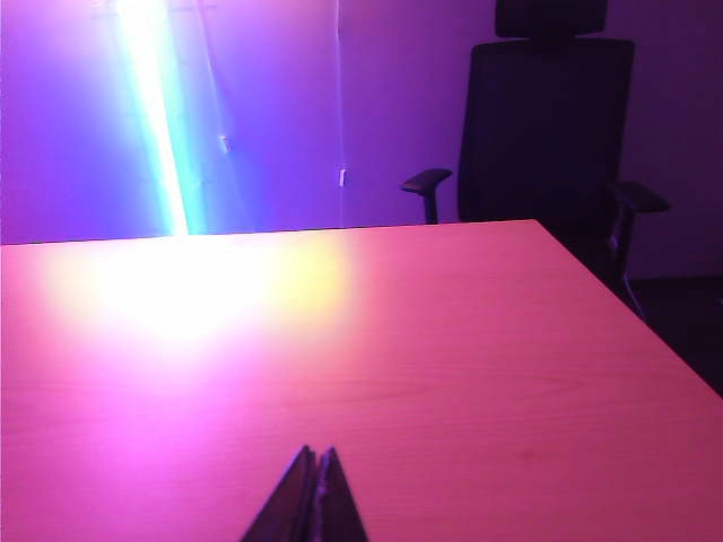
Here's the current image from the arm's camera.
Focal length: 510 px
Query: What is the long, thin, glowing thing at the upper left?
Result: It is a bright light, shaped like a tube or strip.
Query: How far is pixel x=381, y=403 from me, looking through this camera?
Result: approximately 0.38 m
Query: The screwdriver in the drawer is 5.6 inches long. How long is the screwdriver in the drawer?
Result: The screwdriver in the drawer is 5.6 inches long.
Query: Estimate how far from the lens pixel x=443, y=407 is.
Result: approximately 0.37 m
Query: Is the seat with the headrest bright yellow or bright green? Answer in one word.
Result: Black.
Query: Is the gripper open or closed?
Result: The gripper looks closed, with its two fingers nearly touching at the tips.
Query: How far away does the dark office chair located at x=548, y=124 sit from the point where this was shot?
Result: approximately 1.44 m
